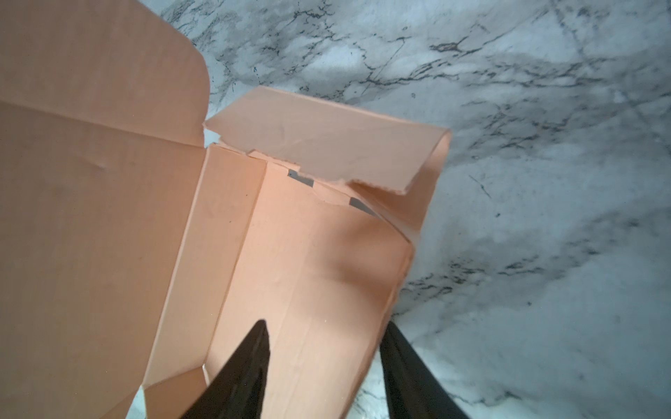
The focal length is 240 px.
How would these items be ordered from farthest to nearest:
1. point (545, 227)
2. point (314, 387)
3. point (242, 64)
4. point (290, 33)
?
point (242, 64) → point (290, 33) → point (314, 387) → point (545, 227)

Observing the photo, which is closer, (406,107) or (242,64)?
(406,107)

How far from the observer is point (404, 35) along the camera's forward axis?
0.139 m

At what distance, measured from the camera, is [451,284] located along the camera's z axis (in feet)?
0.360

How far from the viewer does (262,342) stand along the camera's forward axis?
0.289 feet

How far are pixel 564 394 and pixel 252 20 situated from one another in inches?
11.45

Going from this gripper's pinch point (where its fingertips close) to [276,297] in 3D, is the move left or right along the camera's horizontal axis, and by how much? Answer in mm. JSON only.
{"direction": "left", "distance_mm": 30}

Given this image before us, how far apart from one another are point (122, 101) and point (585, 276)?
0.591ft

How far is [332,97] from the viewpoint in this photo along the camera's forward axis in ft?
0.511

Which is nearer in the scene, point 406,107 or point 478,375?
point 478,375

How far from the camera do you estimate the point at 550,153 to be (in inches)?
3.95

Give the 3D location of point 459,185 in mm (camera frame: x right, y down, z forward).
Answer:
(65, -8, 114)

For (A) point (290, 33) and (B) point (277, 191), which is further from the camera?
(A) point (290, 33)

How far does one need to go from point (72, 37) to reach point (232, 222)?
9.5 centimetres

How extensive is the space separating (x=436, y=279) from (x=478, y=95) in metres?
0.087

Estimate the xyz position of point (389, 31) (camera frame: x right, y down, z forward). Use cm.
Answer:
(3.9, -9.8, 14.3)

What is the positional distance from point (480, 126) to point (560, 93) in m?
0.031

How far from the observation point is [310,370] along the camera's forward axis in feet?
0.411

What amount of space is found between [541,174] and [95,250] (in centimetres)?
18.3

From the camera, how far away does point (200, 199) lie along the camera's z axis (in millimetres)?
125

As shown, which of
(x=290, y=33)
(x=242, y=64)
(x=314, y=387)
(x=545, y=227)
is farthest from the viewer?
(x=242, y=64)

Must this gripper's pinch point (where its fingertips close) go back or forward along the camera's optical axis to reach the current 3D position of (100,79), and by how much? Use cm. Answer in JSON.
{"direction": "back", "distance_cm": 2.2}

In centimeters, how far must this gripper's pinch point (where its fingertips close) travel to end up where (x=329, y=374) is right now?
4.1

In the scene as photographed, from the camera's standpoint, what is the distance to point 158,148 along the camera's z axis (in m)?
0.098

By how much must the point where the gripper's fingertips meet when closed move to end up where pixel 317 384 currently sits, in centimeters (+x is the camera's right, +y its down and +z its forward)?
(-0.6, 3.8, 2.8)

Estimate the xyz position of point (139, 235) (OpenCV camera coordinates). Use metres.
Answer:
(-0.083, 0.013, 0.103)

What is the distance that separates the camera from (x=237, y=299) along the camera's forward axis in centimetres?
15.1
